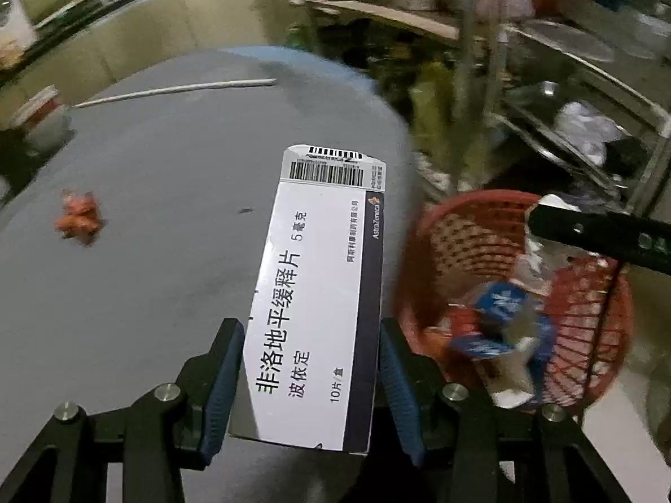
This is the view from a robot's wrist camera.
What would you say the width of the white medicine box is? approx. 0.04 metres
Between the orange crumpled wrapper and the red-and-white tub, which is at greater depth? the red-and-white tub
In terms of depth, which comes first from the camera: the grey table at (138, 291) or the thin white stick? the grey table
